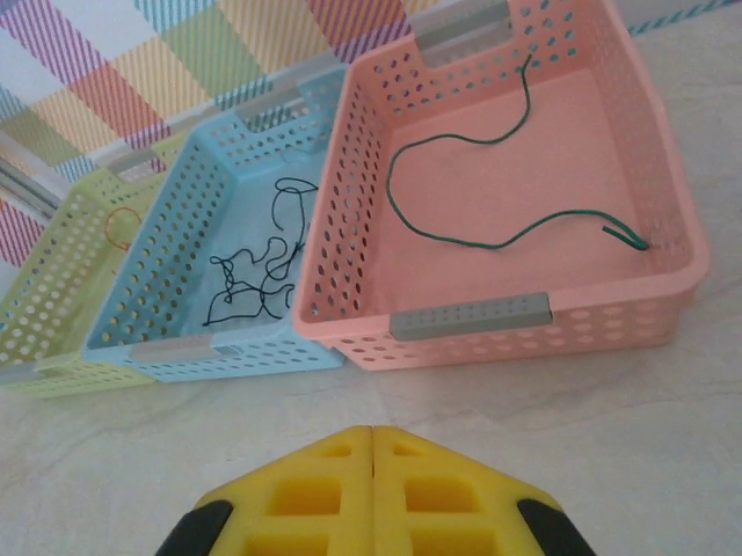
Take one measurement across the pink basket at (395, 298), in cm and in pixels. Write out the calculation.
Real span ≈ 21.4 cm
Edge pixels: (319, 197), (681, 163)
Span in the image = sqrt((681 - 319)^2 + (197 - 163)^2) = 364 px
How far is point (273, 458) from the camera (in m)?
0.33
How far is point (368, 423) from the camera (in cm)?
30.8
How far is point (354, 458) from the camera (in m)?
0.08
